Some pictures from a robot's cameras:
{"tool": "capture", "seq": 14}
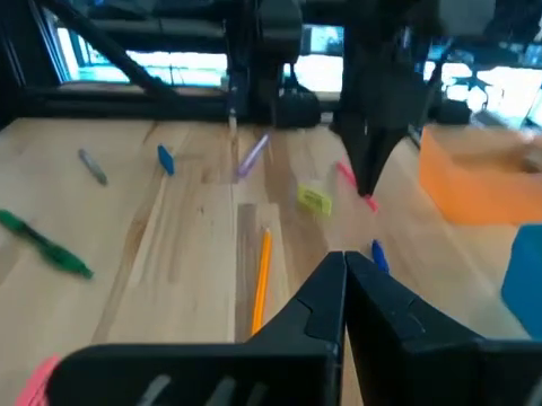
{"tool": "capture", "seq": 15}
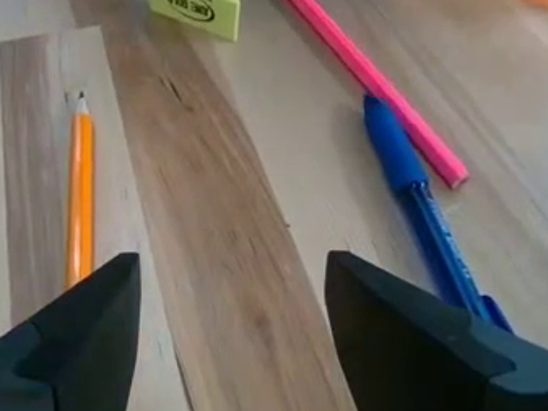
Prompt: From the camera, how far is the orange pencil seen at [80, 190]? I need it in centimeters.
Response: 17 cm, roughly.

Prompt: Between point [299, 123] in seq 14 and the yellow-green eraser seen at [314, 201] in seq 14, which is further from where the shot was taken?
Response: I think point [299, 123] in seq 14.

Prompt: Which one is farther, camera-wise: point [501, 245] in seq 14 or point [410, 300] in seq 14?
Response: I think point [501, 245] in seq 14.

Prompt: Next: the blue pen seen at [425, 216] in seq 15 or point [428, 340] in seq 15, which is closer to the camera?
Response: Point [428, 340] in seq 15, by the look of it.

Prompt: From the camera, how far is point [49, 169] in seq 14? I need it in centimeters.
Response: It's about 45 cm away.

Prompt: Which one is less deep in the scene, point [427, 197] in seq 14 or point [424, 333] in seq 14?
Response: Point [424, 333] in seq 14 is closer.

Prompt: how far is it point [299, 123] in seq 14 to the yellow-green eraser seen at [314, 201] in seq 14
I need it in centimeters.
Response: approx 22 cm

